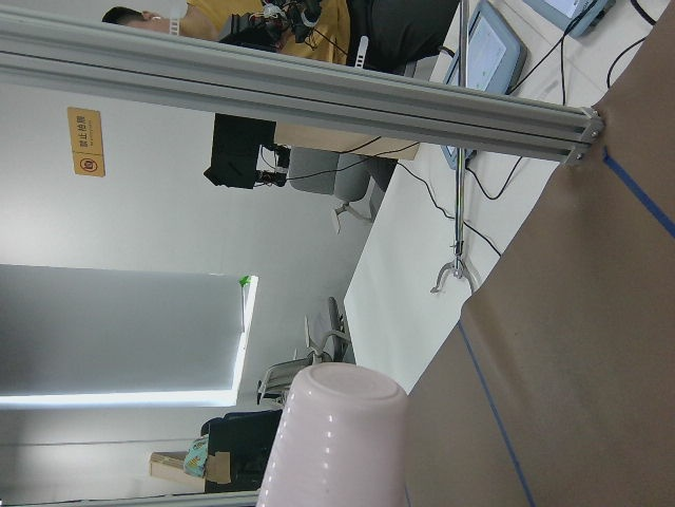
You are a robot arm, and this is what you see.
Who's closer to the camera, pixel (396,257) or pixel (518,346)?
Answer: Of pixel (396,257) and pixel (518,346), nearest the camera position is pixel (518,346).
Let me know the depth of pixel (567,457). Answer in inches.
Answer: Pixel (567,457) is at a depth of 24.3 inches.
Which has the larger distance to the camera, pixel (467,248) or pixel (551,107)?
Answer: Between pixel (551,107) and pixel (467,248), the one that lies farther from the camera is pixel (467,248).
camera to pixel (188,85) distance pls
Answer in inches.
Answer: The camera sees pixel (188,85) at a depth of 18.4 inches.
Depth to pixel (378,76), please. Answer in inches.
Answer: The distance from the camera to pixel (378,76) is 20.0 inches.
